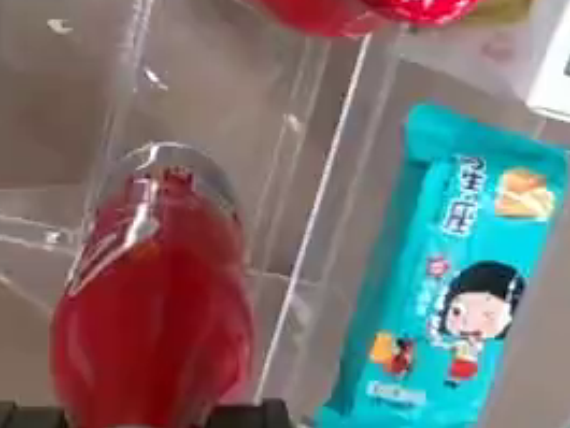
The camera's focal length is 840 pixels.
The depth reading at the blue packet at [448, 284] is 27.4 cm.
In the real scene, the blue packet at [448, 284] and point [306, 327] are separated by 21.9 cm, point to point.
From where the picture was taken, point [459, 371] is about 28.5 cm away.
